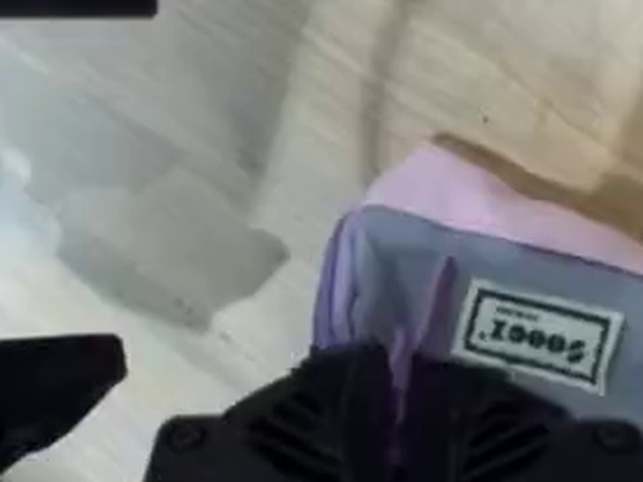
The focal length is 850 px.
Question: Width across the small white label, please. I need it in metres. Roughly is fine. Leave out the unit.
Answer: 0.02

Question: Find the depth of the small white label. I need it in metres. Roughly is fine. Leave out the unit.
Answer: 0.20

Question: longest dimension the small white label
I need it in metres. Roughly is fine. Leave out the unit.
Answer: 0.04

